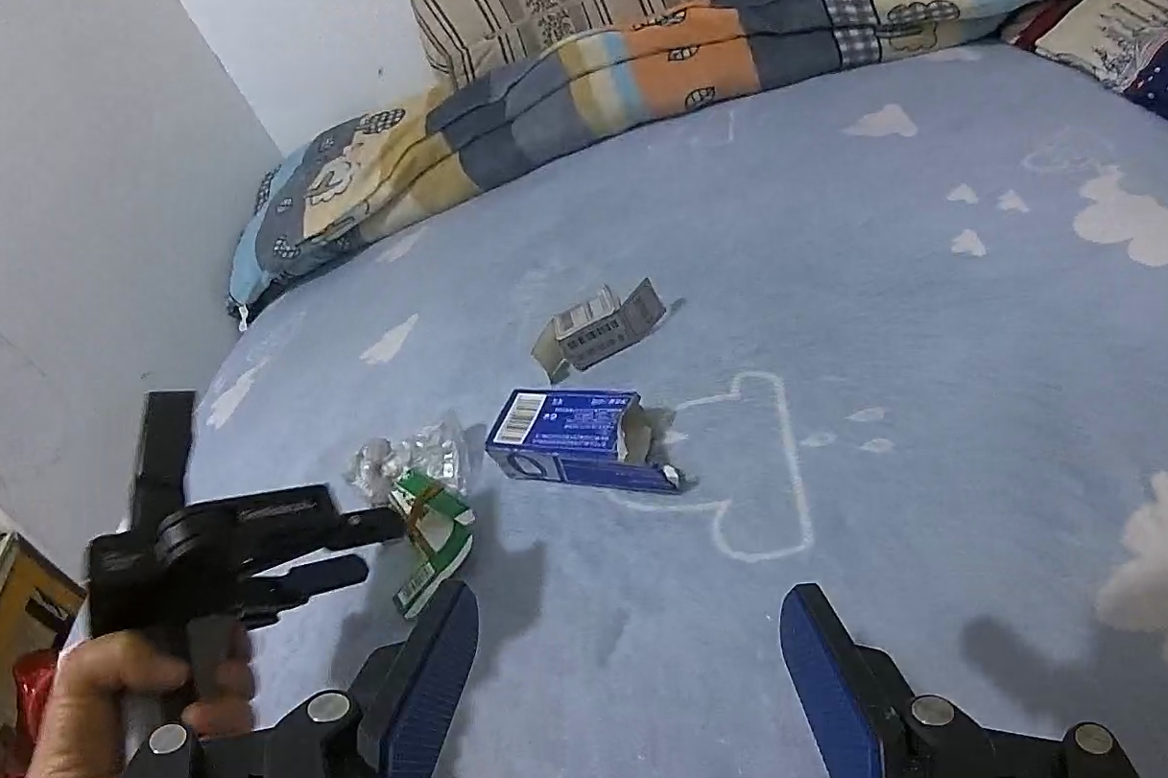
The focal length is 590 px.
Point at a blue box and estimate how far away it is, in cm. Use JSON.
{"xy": [555, 436], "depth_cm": 33.5}
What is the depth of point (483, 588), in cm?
32.5
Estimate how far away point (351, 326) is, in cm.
70.4
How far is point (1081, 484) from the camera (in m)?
0.21
